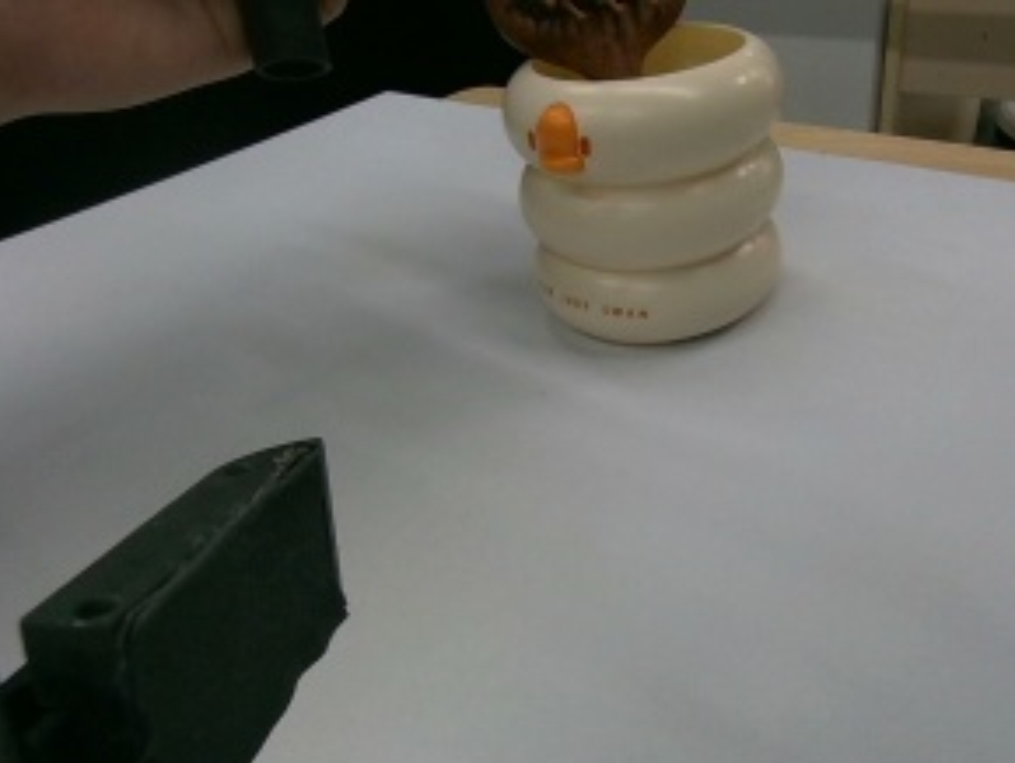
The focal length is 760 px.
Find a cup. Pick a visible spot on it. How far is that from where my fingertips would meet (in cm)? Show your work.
Where the fingertips would meet: pixel (674, 463), depth ≈ 11.2 cm
Cup: pixel (652, 194), depth ≈ 26.3 cm
Ahead = object depth - fingertip depth = 26.3 - 11.2 = 15.1 cm
Right of the fingertips ≈ 0.4 cm
Down from the fingertips ≈ -8.4 cm
Distance = √(ahead² + right² + down²) = √(15.1² + 0.4² + (-8.4)²) = 17.3 cm
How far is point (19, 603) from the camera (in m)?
0.230
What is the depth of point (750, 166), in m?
0.273
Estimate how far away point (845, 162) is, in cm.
42.9
